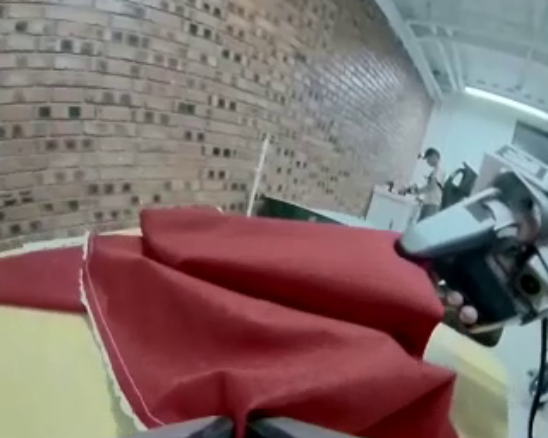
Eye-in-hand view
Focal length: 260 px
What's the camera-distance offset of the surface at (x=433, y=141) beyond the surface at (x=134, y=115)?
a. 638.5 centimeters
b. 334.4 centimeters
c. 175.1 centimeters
b. 334.4 centimeters
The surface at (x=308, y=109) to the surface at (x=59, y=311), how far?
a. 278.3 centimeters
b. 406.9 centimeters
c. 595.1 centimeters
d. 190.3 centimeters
d. 190.3 centimeters
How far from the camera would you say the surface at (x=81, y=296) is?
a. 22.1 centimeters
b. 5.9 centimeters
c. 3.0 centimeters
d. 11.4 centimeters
a. 22.1 centimeters
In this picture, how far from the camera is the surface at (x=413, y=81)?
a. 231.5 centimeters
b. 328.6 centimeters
b. 328.6 centimeters
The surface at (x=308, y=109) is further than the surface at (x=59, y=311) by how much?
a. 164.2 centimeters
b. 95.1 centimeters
a. 164.2 centimeters
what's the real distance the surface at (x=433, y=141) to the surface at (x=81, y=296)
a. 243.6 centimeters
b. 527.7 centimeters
b. 527.7 centimeters
